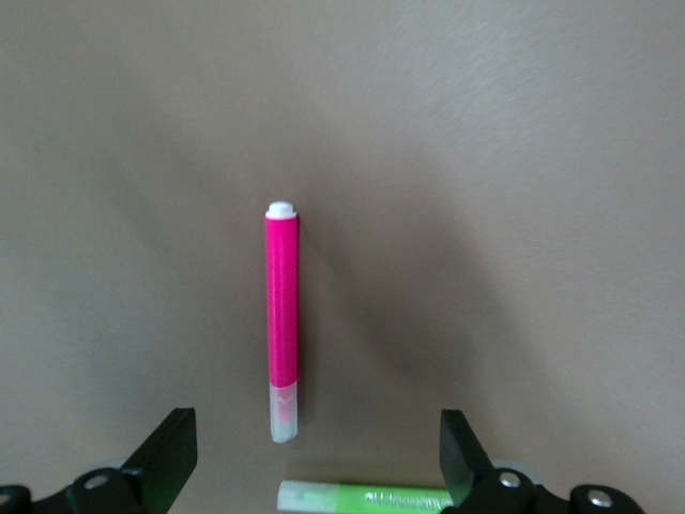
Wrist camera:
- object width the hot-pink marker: 0.016m.
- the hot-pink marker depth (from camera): 0.214m.
